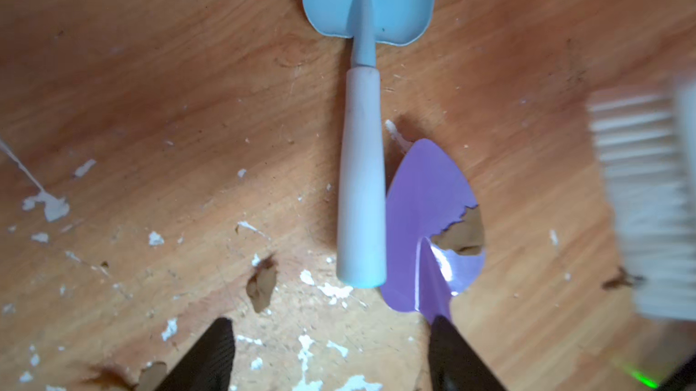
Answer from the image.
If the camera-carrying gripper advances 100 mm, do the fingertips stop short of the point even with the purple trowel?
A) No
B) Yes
A)

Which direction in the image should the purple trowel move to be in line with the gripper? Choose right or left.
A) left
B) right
A)

